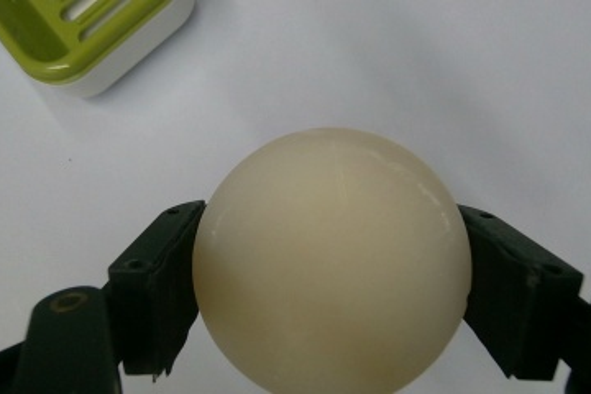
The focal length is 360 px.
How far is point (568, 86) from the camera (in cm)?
18.0
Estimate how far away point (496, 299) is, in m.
0.07
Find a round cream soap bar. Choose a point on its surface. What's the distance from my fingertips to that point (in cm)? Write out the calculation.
Where the fingertips would meet: at (316, 217), depth ~ 11.2 cm
Round cream soap bar: at (330, 266), depth ~ 7.4 cm
Forward = object depth - fingertip depth = 7.4 - 11.2 = -3.8 cm
Right of the fingertips ~ 0.0 cm
Down from the fingertips ~ 0.8 cm
Distance = sqrt(forward**2 + right**2 + down**2) = sqrt((-3.8)**2 + 0.0**2 + 0.8**2) = 3.9 cm
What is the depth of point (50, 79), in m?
0.16
